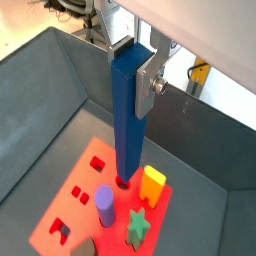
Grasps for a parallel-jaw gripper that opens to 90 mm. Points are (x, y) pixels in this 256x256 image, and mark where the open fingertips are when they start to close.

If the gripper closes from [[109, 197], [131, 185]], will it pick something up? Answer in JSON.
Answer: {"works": false, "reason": "finger_hits_object"}

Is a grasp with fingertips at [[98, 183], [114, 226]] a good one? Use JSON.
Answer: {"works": true}

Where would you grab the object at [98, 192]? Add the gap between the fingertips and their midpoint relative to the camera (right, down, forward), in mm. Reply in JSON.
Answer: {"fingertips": [[90, 211], [119, 198]], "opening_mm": 54, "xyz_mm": [-36, 105, 286]}

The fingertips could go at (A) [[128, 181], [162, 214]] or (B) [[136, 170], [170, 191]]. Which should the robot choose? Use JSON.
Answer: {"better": "B", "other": "misses"}

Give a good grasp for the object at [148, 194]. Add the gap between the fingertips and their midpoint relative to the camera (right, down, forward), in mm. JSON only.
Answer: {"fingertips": [[139, 169], [165, 198]], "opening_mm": 64, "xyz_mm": [53, 82, 304]}

